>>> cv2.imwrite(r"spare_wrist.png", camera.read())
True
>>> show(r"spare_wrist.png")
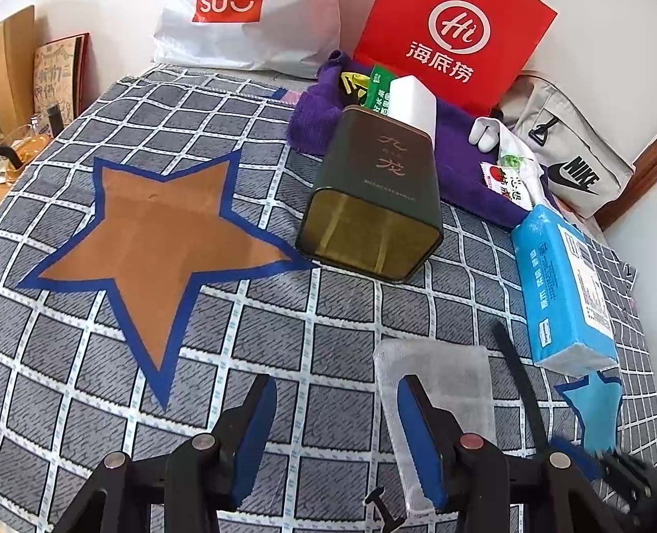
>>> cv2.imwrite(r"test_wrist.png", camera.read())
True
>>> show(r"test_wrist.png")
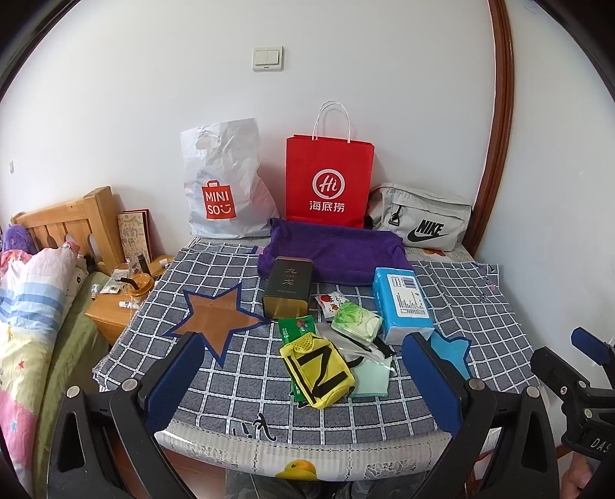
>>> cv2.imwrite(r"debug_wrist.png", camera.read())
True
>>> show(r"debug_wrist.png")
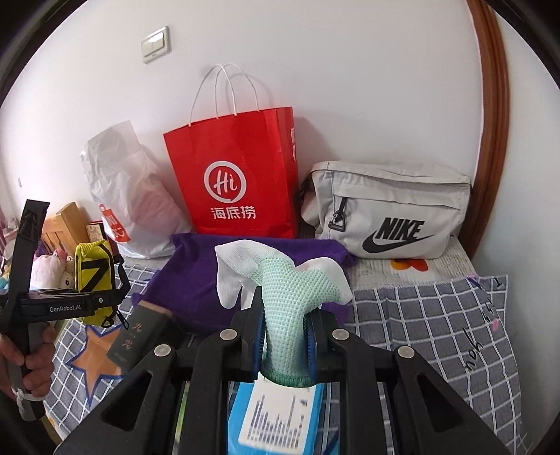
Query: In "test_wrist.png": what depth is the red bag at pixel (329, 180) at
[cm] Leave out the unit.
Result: 59.6
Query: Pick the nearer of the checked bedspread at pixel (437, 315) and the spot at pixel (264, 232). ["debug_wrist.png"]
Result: checked bedspread at pixel (437, 315)
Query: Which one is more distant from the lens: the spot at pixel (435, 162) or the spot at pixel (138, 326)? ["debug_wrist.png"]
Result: spot at pixel (435, 162)
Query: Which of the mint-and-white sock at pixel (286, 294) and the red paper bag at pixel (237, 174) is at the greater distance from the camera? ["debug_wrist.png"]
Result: red paper bag
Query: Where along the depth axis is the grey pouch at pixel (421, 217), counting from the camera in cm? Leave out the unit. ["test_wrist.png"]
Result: 62.3
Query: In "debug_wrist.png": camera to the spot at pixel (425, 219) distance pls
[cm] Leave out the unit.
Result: 33.2
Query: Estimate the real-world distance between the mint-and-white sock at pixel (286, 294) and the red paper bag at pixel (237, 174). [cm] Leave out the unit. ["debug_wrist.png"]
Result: 31.1
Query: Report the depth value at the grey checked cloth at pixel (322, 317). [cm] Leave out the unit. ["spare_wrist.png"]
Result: 18.5
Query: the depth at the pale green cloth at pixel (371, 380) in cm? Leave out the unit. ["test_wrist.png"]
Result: 31.5
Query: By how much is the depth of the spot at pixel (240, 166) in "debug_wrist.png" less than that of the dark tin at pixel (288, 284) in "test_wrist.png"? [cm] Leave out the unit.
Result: 6.3
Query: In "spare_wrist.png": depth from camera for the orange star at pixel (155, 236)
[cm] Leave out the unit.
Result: 18.0
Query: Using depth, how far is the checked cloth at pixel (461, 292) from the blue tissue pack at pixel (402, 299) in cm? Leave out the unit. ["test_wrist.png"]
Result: 25.8
